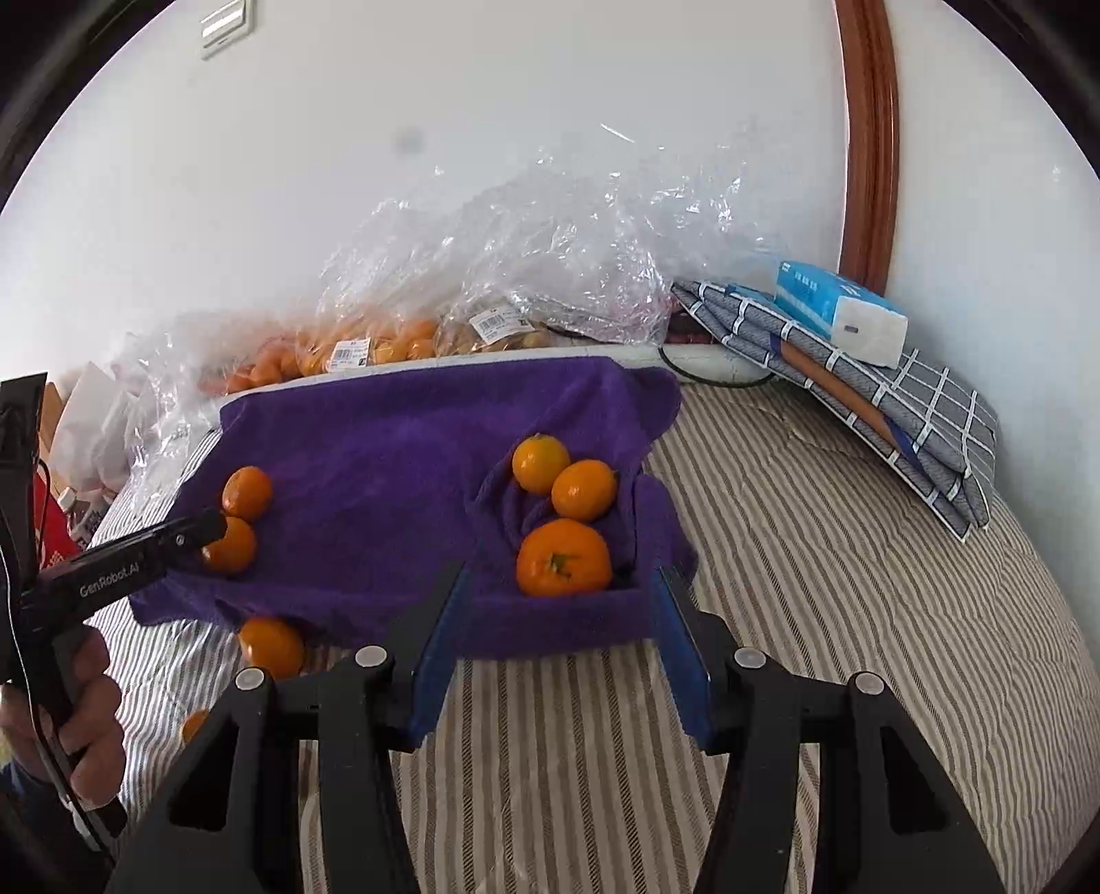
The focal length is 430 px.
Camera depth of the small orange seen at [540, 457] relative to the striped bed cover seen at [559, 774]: farther.
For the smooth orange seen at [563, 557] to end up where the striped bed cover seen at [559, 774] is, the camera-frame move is 0.00 m left, 0.09 m down and 0.03 m back.
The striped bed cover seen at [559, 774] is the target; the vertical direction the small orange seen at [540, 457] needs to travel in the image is down.
